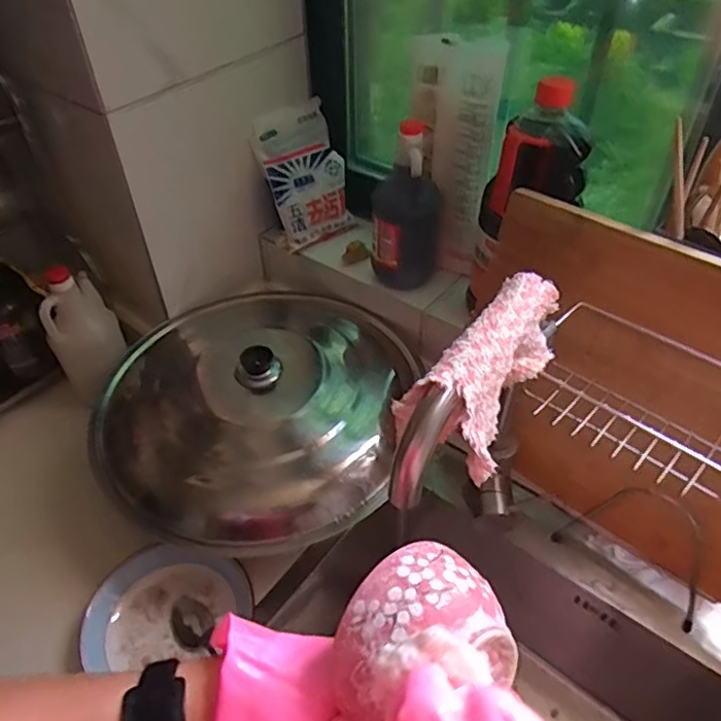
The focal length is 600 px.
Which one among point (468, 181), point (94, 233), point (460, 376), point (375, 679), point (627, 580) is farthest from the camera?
point (94, 233)

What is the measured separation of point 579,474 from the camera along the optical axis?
26.20 inches

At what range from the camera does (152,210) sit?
0.806 metres

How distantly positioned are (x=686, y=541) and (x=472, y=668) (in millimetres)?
403

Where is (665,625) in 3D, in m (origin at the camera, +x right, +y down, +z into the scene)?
(0.324, 0.281, 0.659)

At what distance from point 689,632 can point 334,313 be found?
0.559m

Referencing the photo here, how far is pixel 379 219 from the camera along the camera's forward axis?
75.0 cm

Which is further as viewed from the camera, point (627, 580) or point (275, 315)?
point (275, 315)

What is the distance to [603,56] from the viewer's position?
0.726m

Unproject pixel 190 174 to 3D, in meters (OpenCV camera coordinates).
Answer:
(-0.236, -0.258, 0.806)

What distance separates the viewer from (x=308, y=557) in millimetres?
674

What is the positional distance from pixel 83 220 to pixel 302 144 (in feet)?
1.388

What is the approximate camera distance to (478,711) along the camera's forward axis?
0.277 m

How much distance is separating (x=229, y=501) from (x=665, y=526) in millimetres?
451

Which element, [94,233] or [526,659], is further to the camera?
[94,233]

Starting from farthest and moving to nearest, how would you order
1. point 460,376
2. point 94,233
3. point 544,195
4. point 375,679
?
point 94,233 → point 544,195 → point 460,376 → point 375,679

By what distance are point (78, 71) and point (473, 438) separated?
2.184 ft

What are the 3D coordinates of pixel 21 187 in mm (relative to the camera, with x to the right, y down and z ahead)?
(-526, -267, 895)

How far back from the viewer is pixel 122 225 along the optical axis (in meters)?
1.039

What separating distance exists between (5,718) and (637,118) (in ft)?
2.800

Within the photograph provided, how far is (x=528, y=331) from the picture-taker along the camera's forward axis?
0.477 meters

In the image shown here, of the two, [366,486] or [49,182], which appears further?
[49,182]

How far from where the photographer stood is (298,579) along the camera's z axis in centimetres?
67.4
